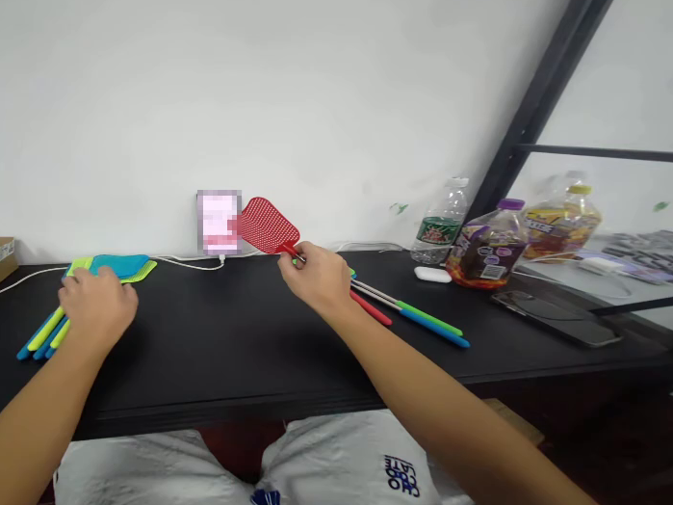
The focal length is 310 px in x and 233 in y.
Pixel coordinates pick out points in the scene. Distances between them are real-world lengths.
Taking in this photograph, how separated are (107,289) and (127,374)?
7.12 inches

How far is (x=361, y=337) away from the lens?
382mm

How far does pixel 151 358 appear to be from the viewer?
418 mm

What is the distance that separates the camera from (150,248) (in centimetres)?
55.4

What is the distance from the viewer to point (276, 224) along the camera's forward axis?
414 mm

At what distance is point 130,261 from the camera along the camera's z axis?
0.519 m

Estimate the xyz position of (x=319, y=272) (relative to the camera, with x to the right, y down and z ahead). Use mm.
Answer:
(-23, 33, 401)

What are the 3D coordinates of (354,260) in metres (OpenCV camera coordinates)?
(0.034, 0.024, 0.758)

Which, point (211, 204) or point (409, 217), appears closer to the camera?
point (211, 204)

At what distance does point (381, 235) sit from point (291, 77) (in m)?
0.467

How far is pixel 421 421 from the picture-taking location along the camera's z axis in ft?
1.077

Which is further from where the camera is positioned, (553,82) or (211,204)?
(553,82)

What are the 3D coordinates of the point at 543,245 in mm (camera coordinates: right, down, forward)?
(406, -24, 813)

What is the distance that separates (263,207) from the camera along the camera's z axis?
398mm

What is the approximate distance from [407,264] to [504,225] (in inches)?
7.44

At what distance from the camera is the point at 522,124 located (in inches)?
27.32

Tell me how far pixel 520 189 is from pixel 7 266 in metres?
1.096

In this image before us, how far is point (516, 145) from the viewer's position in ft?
2.355

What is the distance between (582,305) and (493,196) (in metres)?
0.305

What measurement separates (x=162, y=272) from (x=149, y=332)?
155 mm
